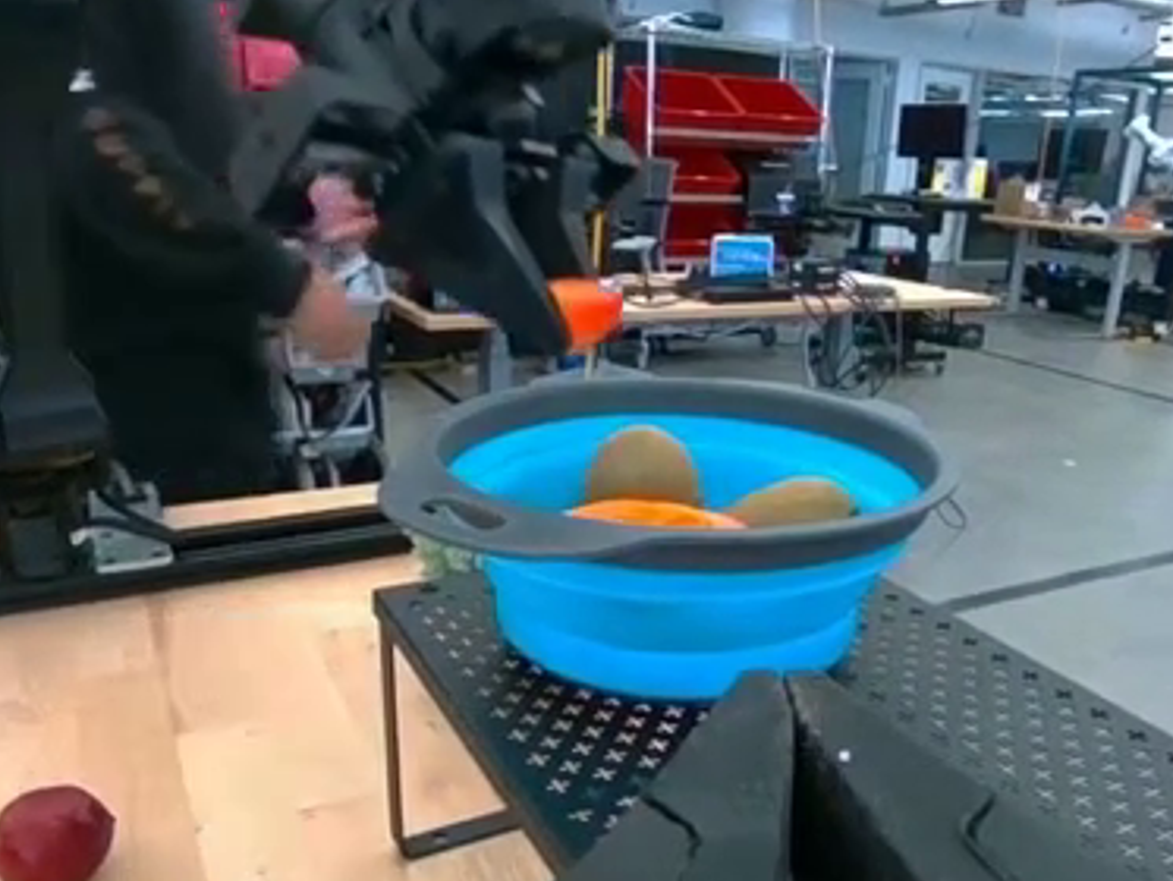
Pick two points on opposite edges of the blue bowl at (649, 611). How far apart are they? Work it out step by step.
Actual size ≈ 14.9 cm
Edge pixels: (438, 541), (904, 541)
Size in pixels = 904 − 438 = 466 px
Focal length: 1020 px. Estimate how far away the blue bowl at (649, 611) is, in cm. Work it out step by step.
Distance = focal length × actual size / size in pixels = 1020 × 14.9 / 466 = 32.6 cm
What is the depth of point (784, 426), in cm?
46.2
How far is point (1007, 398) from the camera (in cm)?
520.0
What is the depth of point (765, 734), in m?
0.09
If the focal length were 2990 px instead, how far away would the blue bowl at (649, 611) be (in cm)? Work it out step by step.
Distance = focal length × actual size / size in pixels = 2990 × 14.9 / 466 = 95.6 cm
